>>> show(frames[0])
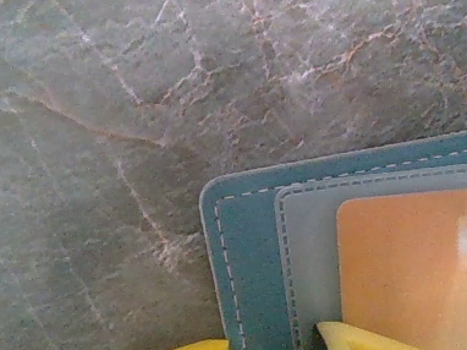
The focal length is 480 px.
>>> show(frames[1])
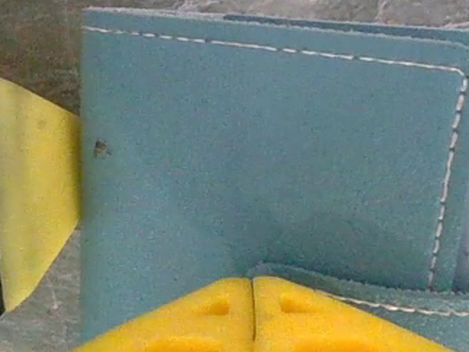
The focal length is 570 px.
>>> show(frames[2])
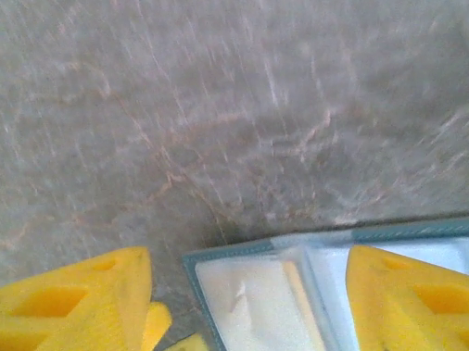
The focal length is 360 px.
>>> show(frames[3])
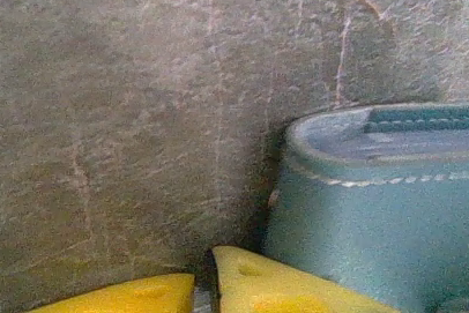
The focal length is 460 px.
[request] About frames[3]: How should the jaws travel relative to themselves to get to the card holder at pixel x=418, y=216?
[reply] 39 millimeters right, 18 millimeters up and 4 millimeters back.
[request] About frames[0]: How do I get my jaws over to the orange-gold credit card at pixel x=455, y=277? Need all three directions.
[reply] 35 millimeters right, 14 millimeters up and 4 millimeters forward to reach the orange-gold credit card at pixel x=455, y=277.
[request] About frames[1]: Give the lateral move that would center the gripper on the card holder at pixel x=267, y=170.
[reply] Looks like 1 millimeter right.
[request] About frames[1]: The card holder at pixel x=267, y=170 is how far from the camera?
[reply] 91 millimeters or so.
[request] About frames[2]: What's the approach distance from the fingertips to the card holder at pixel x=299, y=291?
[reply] Roughly 53 millimeters ahead of the tips.
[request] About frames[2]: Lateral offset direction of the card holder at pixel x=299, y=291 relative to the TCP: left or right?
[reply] Right, I think.
